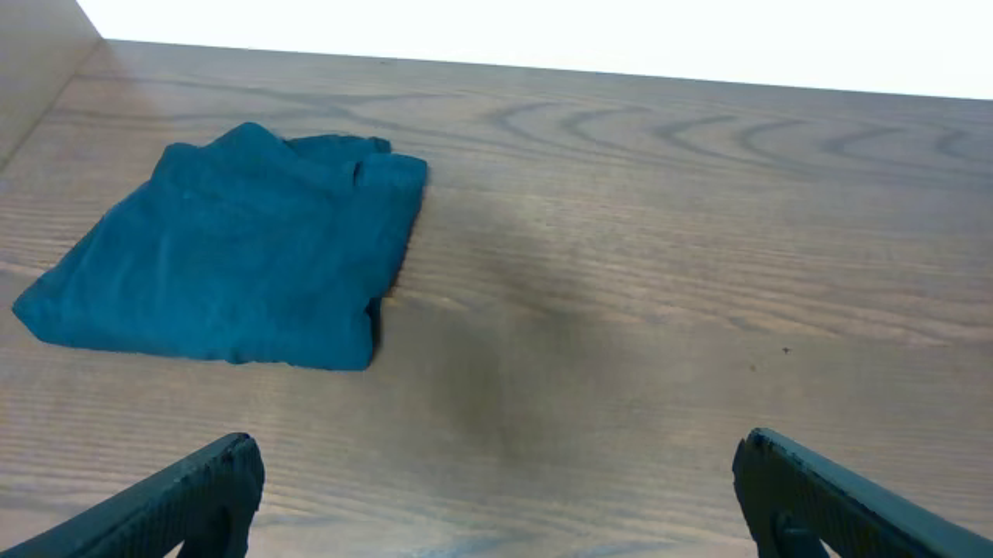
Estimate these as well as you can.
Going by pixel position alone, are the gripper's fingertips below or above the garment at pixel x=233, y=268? below
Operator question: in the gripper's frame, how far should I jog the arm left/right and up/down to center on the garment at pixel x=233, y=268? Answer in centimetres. left by 22.6 and down by 10.6
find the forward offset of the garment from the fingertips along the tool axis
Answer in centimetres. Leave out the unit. 31.4
